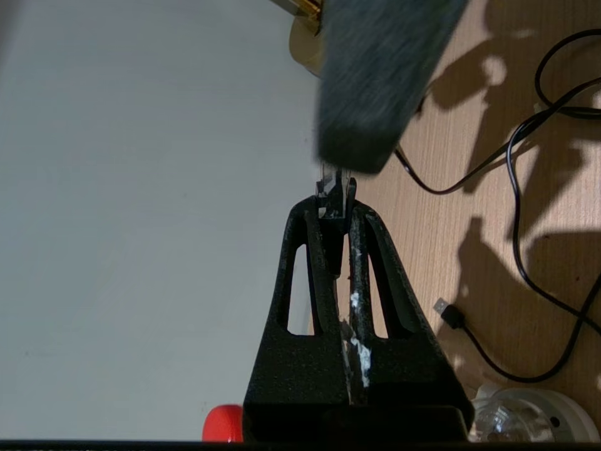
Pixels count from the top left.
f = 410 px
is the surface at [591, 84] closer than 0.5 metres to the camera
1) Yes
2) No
1
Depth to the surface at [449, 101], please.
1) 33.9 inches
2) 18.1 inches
2
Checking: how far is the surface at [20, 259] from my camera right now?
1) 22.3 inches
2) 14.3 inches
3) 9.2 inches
2
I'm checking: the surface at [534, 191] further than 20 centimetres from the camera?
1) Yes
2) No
1
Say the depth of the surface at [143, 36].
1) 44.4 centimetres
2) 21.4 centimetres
1
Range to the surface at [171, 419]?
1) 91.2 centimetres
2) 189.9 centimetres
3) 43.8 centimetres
3
